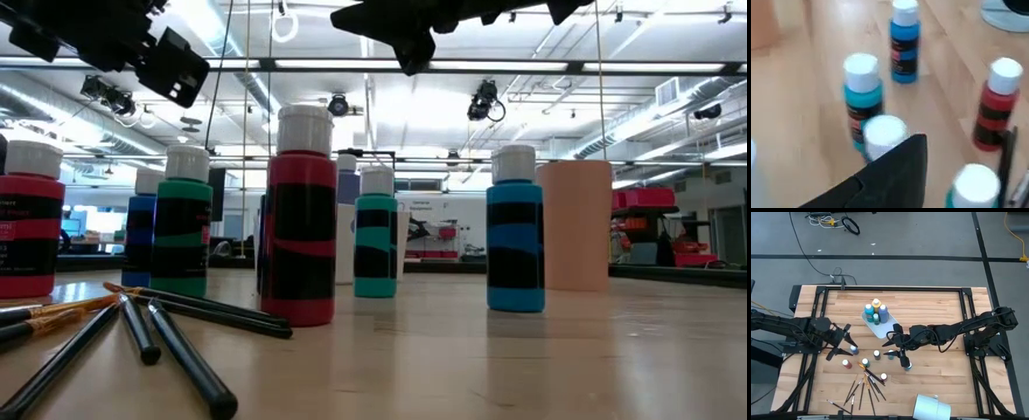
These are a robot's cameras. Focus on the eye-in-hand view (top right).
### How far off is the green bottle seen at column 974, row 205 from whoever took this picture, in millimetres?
~187 mm

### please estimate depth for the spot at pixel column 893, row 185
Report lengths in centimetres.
~7.4 cm

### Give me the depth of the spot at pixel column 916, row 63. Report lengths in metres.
~0.390 m

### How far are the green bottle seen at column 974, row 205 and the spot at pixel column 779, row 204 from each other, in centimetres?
~18.3 cm

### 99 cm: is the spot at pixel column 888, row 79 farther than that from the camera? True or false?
false

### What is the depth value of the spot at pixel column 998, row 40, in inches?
~18.3 in

